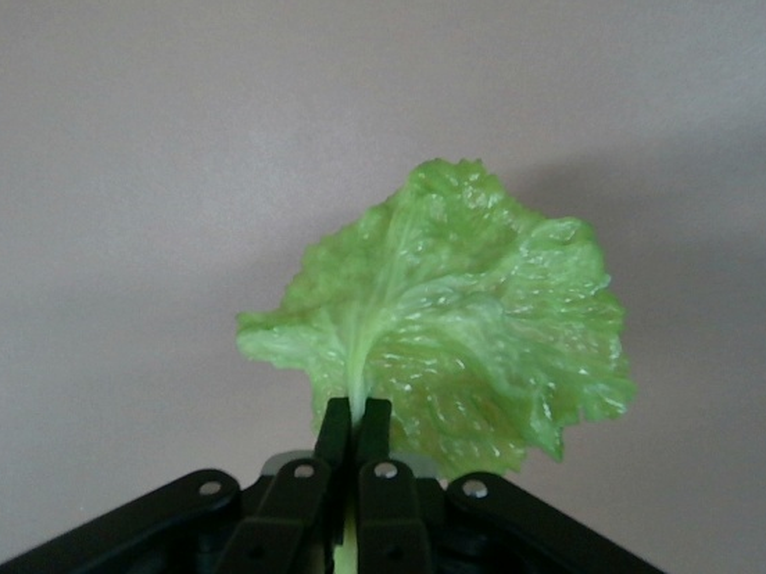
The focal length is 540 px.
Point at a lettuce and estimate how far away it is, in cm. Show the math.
Location: (448, 318)
Edges: (361, 217), (531, 446)
Span in the image = √((531 − 361)² + (446 − 217)²) = 285 px
True span ≈ 9.0 cm
Distance = focal length × true span / span in the image = 540 × 9.0 / 285 = 17.1 cm
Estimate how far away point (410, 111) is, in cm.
33.2
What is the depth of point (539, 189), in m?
0.327
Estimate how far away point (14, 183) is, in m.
0.380
